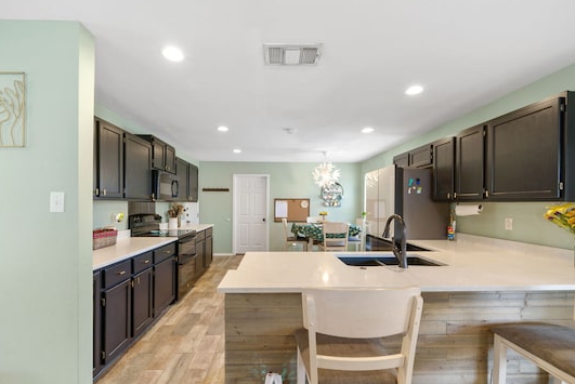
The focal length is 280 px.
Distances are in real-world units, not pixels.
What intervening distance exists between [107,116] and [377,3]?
3.01m

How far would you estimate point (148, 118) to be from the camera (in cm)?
342

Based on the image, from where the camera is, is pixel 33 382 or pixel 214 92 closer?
pixel 33 382

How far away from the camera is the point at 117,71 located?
2.24 metres

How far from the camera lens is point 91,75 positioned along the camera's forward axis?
5.81 feet

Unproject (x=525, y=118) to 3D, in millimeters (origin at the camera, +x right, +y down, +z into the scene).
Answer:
(1773, -544, 2112)

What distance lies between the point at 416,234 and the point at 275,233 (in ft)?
13.5

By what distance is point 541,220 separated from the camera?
2389 millimetres

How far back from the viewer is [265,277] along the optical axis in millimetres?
1633

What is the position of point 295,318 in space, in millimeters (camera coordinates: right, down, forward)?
(43, 761, 1622)

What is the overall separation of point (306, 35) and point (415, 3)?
0.61 metres

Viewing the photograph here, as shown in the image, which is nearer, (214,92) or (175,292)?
(214,92)

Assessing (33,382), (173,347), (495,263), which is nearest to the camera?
(33,382)

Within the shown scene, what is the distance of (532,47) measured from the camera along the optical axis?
1.92 metres

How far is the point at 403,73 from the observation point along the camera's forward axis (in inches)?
90.2

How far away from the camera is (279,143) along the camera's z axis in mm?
4838

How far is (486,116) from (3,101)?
13.3 ft

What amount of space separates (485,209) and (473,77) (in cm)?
147

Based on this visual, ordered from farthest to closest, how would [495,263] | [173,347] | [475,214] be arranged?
[475,214] > [173,347] > [495,263]

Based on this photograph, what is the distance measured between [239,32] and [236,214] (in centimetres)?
561

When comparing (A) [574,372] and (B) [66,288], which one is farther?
(B) [66,288]

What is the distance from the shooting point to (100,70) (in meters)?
2.23

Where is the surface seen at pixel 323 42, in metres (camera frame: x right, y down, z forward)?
(0.23, -0.98, 1.85)
